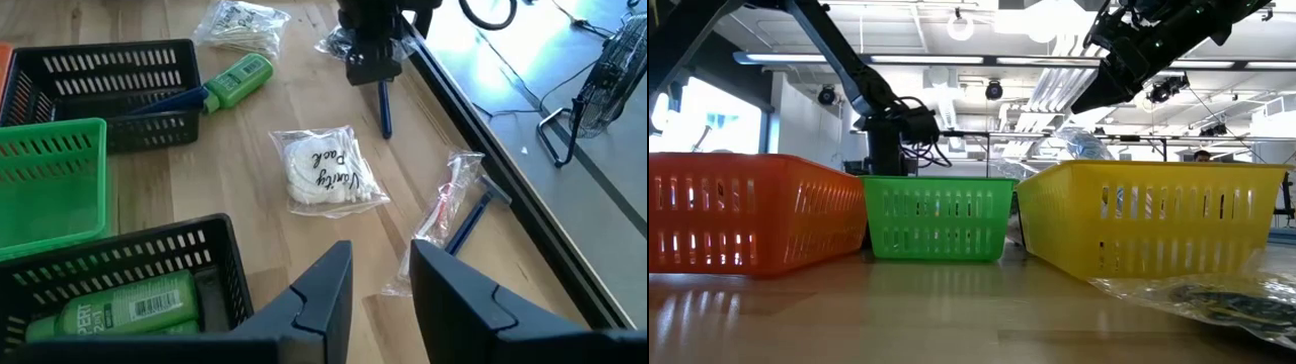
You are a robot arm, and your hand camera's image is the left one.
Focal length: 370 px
Determine, in the wrist camera frame, whether the TCP must shift up or down to point straight at the green tube at (240, 77). Up
After a 71 cm push forward along its pointing axis, is the end effector still shy of the green tube at (240, 77)? No
Could you work out how far sideways the hand needs to shift to line up with the white wrapped pack at (321, 171) (centimetres)? 4.0 cm to the left
What's the approach distance from the fingertips to the wrapped razor-like stick at (453, 212) (centimetres)? 23.8 cm
I need to line up with the wrapped razor-like stick at (453, 212). How far sideways (centimetres)? 8.9 cm to the right
Tell me whether the green tube at (240, 77) sits left of the fingers. Yes
